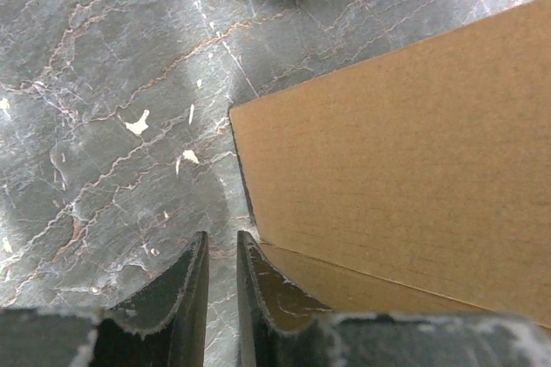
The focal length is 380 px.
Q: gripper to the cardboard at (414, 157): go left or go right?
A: right
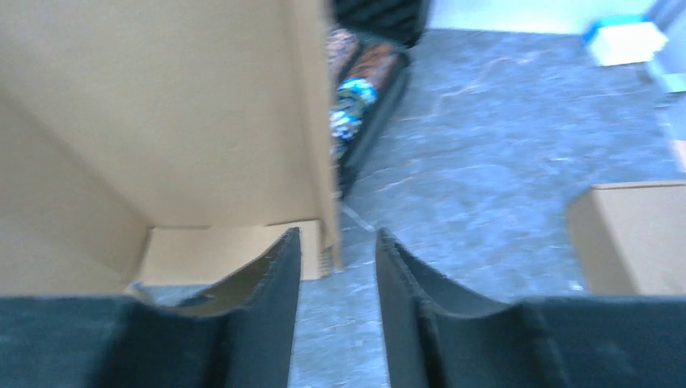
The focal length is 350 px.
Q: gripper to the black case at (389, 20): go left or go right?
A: right
